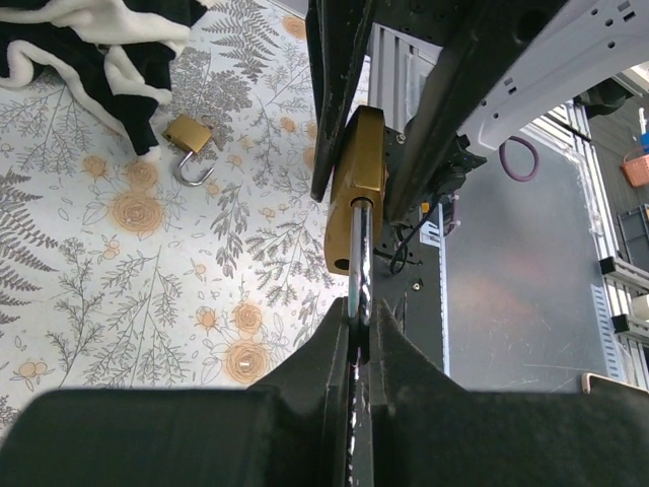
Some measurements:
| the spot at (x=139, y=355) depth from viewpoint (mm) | 376 |
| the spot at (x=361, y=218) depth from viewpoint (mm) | 128 |
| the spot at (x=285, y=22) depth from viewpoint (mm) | 615 |
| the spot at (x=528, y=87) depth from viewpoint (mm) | 393 |
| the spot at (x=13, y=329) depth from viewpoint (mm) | 347 |
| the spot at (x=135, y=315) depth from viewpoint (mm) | 387 |
